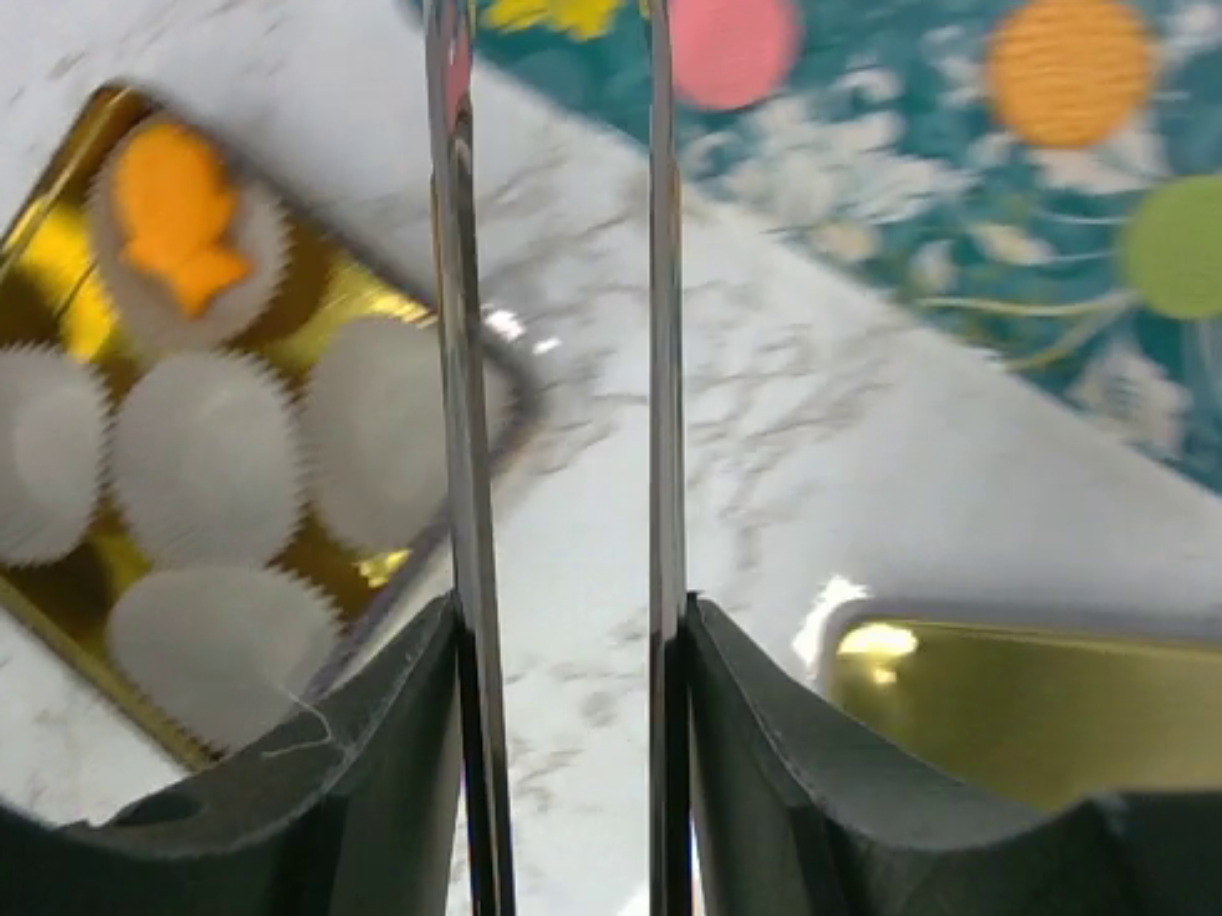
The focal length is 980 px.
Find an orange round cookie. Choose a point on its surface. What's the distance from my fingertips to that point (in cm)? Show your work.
Where the fingertips would meet: pixel (569, 621), depth ≈ 14.9 cm
Orange round cookie: pixel (1071, 53), depth ≈ 29.8 cm
Ahead = object depth − fingertip depth = 29.8 − 14.9 = 14.9 cm
Right of the fingertips ≈ 15.3 cm
Down from the fingertips ≈ -15.4 cm
Total distance = √(ahead² + right² + down²) = √(14.9² + 15.3² + (-15.4)²) = 26.3 cm
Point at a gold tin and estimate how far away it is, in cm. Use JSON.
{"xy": [36, 289], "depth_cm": 32.7}
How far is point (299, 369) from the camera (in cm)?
32.3
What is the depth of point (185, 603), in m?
0.334
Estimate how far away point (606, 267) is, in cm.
33.7
